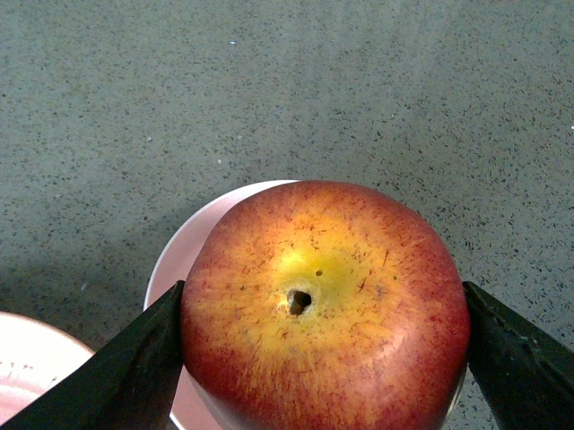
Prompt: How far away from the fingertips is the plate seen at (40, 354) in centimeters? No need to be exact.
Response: 13 centimetres

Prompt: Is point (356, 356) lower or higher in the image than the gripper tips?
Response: lower

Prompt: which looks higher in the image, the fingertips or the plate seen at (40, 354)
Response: the fingertips

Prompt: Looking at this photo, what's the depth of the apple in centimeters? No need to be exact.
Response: 7 centimetres

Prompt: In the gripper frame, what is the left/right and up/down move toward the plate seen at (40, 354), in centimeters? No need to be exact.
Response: left: 11 centimetres; down: 5 centimetres

